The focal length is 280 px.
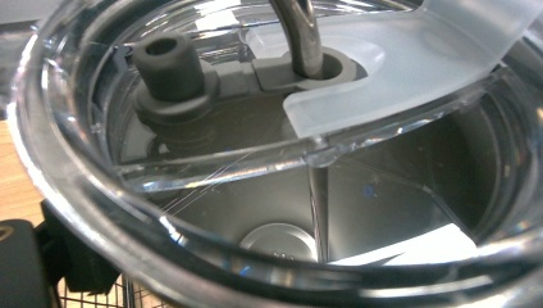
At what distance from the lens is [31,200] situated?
0.739ft

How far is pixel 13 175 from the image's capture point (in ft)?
0.780

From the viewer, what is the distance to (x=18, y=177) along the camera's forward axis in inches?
9.30

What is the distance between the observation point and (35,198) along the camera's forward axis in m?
0.227

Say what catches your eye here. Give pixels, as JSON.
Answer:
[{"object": "lidded tumbler", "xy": [269, 193]}]
